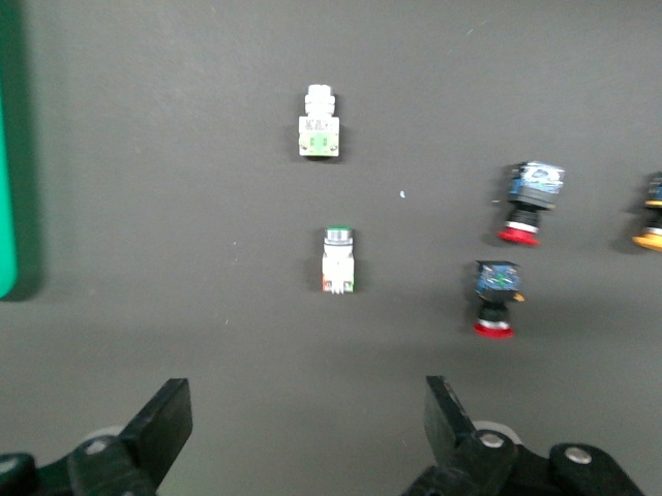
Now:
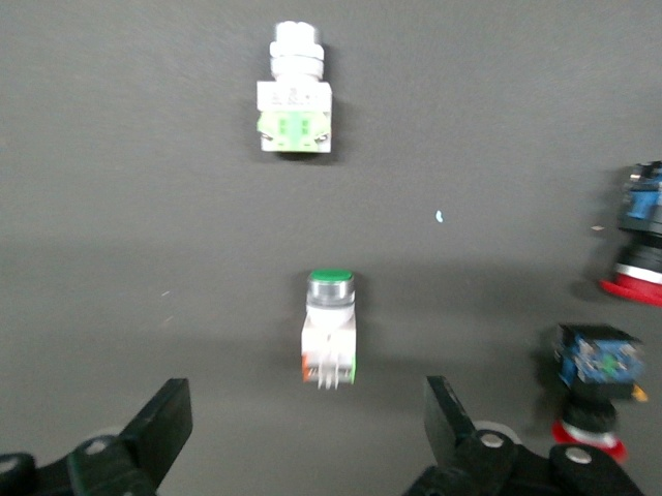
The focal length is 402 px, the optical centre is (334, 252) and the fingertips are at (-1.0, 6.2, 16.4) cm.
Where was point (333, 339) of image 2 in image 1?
[340, 264]
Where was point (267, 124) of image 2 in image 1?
[303, 140]
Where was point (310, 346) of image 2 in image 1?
[326, 268]
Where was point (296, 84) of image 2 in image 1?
[320, 117]
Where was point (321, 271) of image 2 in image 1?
[332, 226]
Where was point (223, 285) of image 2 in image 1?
[271, 237]
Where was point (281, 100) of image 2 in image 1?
[312, 127]
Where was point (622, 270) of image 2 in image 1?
[508, 224]
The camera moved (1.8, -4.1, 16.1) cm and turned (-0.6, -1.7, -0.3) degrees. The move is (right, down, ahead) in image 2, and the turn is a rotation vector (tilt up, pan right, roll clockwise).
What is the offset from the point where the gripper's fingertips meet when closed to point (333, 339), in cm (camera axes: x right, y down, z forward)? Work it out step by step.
Same point in image 1: (340, 264)
Lens distortion: small
Without the rotation = (340, 264) rotated by (0.6, 1.7, 0.3) degrees = (352, 260)
Parallax in y = 260 - 339 = -79 px
Pixels from centre = 260 - 252 = 8 px
Depth = (focal length × move down - pixels from centre × move ahead) / parallax = (402 × (-4.1) - 8 × 16.1) / (-79) = (-1648.2 - 128.8) / (-79) = -1777 / (-79) = 22.5 cm
Right of the camera = (x - centre x) × depth / focal length = (333 - 334) × 22.5 / 402 = -0.1 cm
Down from the camera = (y - centre y) × depth / focal length = (339 - 252) × 22.5 / 402 = 4.9 cm
From the fingertips = (right, down, depth) - fingertips = (-0.1, 4.9, 22.5) - (-1.0, 6.2, 16.4) = (0.9, -1.3, 6.1) cm
Would the fingertips close on that exact spot? no
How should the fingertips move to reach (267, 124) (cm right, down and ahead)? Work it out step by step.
Same point in image 1: (303, 140)
Lens distortion: small
Without the rotation = (303, 140) rotated by (0.6, 1.7, 0.3) degrees = (315, 136)
Parallax in x = 315 - 267 = 48 px
Pixels from centre = 315 - 334 = -19 px
Depth = (focal length × move right - pixels from centre × move ahead) / parallax = (402 × 1.8 - (-19) × 16.1) / 48 = (723.6 - (-305.9)) / 48 = 1029.5 / 48 = 21.4 cm
Right of the camera = (x - centre x) × depth / focal length = (267 - 334) × 21.4 / 402 = -3.6 cm
Down from the camera = (y - centre y) × depth / focal length = (124 - 252) × 21.4 / 402 = -6.8 cm
From the fingertips = (right, down, depth) - fingertips = (-3.6, -6.8, 21.4) - (-1.0, 6.2, 16.4) = (-2.6, -13.0, 5.0) cm
Would the fingertips close on that exact spot? no
